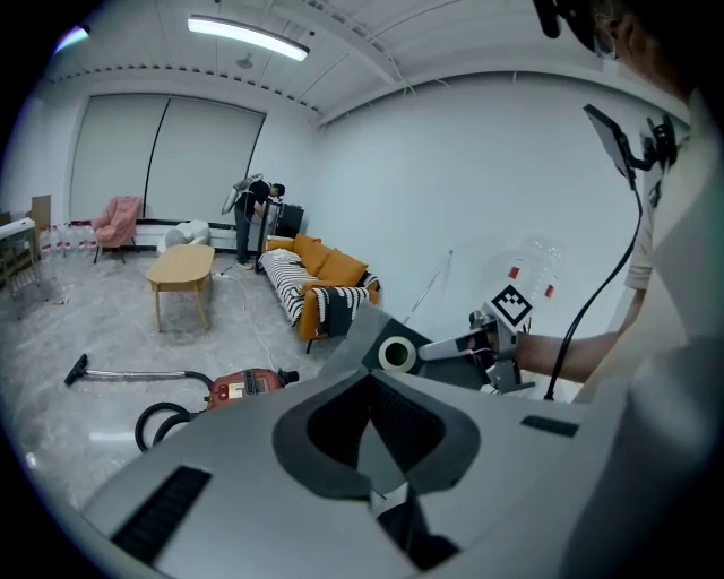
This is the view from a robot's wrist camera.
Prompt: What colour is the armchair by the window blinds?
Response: The armchair is pink.

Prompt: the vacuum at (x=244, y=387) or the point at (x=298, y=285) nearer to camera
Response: In this photo, of the vacuum at (x=244, y=387) and the point at (x=298, y=285), the one closer to the camera is the vacuum at (x=244, y=387).

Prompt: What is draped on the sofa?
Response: A black and white striped cloth is draped on the sofa.

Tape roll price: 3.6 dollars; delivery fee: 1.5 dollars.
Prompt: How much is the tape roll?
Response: The tape roll costs 3.6 dollars.

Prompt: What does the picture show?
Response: A fisheye view from a gripper shows a white-walled room with a sofa, a wooden table, a pink armchair, a vacuum cleaner on the floor and people at work.

